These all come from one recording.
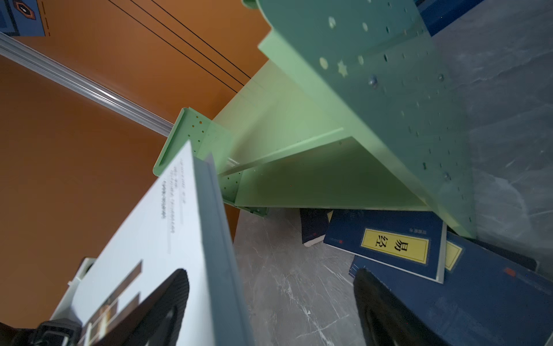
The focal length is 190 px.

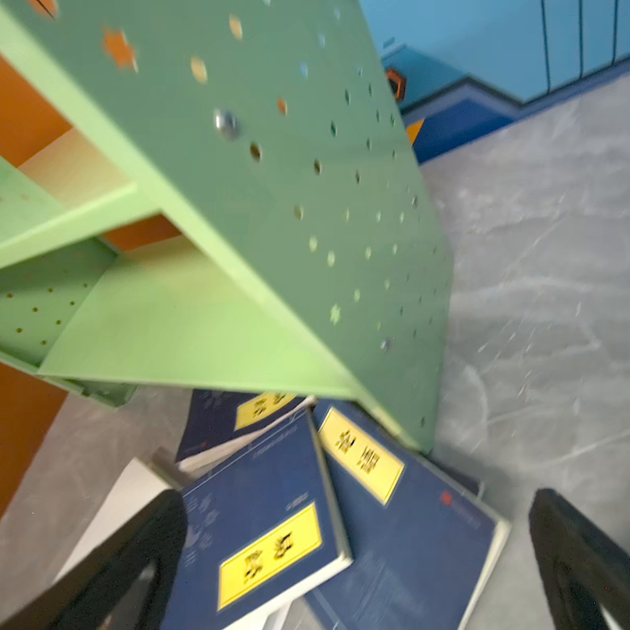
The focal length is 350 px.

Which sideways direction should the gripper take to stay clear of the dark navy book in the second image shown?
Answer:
left
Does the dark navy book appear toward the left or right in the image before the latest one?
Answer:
right
